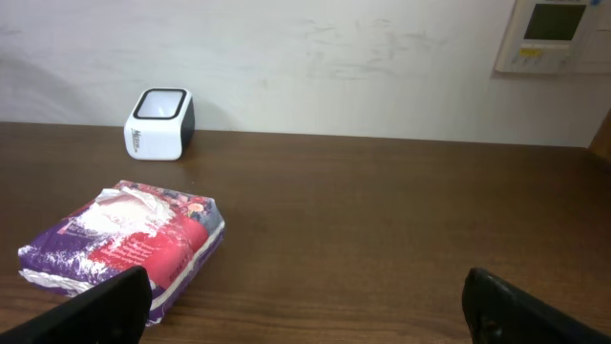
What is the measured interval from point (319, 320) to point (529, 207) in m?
0.359

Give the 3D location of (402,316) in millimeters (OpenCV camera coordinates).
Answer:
(89, 131, 277)

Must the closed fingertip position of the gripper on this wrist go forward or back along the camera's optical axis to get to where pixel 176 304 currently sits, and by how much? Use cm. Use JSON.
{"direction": "forward", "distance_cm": 18.3}

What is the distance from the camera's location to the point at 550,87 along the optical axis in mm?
576

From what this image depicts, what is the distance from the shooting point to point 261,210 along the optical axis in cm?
40.6

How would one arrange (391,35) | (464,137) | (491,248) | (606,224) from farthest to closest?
(464,137), (391,35), (606,224), (491,248)

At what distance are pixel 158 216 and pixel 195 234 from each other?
0.046 m

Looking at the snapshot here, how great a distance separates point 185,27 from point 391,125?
425mm

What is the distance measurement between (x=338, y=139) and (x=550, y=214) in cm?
35.6

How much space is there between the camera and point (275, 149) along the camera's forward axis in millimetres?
567

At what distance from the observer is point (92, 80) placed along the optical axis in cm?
59.0

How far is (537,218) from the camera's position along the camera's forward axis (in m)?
0.415

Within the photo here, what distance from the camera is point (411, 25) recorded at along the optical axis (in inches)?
20.86

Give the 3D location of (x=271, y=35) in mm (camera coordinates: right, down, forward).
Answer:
(-55, -238, 544)

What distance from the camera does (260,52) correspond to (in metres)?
0.558

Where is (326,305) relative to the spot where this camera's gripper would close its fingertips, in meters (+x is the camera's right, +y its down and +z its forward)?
(0.022, 0.089, 0.189)

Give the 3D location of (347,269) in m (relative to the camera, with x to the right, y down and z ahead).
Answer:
(0.047, 0.103, 0.322)

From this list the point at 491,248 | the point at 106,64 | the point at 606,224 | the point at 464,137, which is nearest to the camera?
the point at 491,248

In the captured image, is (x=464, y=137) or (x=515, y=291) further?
(x=464, y=137)

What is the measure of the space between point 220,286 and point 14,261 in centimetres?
21.6

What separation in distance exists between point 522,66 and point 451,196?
1.009ft

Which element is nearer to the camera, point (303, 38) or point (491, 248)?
point (491, 248)

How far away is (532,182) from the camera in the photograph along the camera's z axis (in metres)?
0.500

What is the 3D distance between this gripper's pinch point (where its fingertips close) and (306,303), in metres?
0.210

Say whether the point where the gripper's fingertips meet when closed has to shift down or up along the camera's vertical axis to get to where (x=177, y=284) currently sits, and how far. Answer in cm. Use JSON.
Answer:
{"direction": "down", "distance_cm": 5.7}

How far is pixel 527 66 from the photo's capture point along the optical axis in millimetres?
555

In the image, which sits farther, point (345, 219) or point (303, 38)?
point (303, 38)
